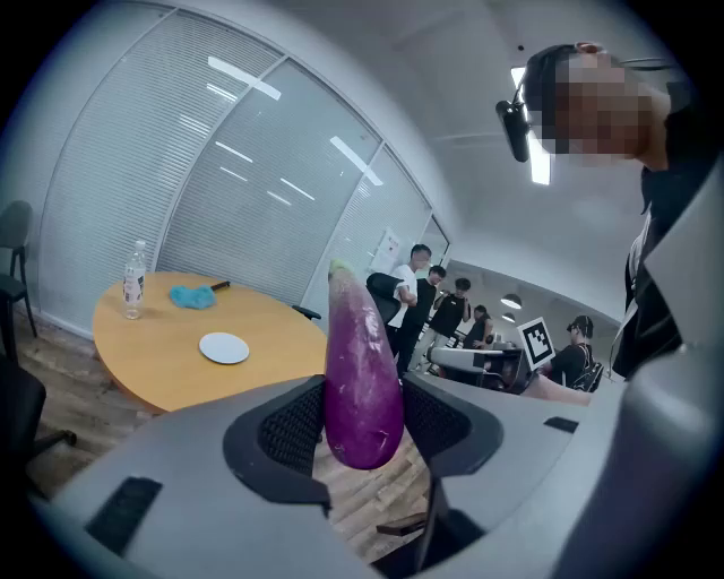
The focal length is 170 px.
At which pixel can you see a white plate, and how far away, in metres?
(225,348), 0.438 metres

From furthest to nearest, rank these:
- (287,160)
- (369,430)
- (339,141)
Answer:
1. (339,141)
2. (287,160)
3. (369,430)

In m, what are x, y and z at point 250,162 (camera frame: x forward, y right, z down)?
(0.833, -0.725, -0.836)

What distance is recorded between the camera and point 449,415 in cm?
6.6

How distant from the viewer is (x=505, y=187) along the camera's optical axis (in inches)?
73.84

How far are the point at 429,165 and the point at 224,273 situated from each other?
2439 mm

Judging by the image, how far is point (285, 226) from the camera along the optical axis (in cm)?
113.6

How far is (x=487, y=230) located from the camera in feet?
7.81

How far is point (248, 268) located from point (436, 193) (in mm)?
2337

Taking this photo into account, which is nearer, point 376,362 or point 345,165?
point 376,362

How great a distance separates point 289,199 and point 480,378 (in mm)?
1367

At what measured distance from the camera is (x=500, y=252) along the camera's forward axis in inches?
84.63

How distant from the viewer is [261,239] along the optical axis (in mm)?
1063

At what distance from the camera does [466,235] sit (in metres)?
2.61

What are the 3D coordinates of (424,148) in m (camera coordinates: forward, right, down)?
(1.652, 0.757, -1.732)

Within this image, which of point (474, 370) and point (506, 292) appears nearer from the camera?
point (474, 370)

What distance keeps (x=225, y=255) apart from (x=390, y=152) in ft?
5.64

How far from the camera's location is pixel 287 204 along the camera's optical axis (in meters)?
1.09
